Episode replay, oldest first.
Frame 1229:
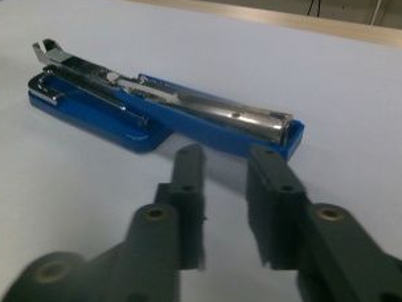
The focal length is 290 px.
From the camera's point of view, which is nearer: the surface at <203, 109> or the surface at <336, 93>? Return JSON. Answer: {"result": "surface at <203, 109>"}
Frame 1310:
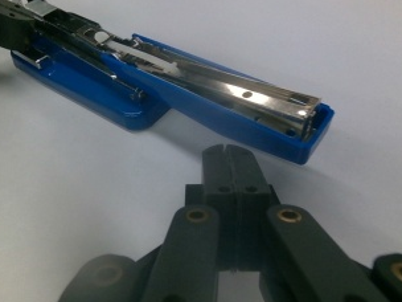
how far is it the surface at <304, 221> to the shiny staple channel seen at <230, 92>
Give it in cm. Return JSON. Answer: {"result_cm": 6.7}
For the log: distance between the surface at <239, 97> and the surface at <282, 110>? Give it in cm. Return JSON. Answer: {"result_cm": 1.8}
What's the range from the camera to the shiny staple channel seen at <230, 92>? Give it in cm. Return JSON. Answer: {"result_cm": 11.8}
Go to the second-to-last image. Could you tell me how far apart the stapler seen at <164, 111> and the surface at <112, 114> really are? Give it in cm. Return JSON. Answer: {"result_cm": 4.9}
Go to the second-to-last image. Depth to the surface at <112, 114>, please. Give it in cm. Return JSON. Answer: {"result_cm": 19.4}
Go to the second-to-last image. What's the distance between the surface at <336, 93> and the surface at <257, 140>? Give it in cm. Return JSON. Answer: {"result_cm": 11.6}
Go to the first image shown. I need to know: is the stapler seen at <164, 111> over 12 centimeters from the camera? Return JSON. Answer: {"result": true}
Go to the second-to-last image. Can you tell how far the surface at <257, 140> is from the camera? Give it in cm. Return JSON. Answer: {"result_cm": 13.7}
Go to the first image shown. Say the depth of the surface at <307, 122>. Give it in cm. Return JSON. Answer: {"result_cm": 19.4}
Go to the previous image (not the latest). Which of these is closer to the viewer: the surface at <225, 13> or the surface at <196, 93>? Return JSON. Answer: {"result": "surface at <196, 93>"}
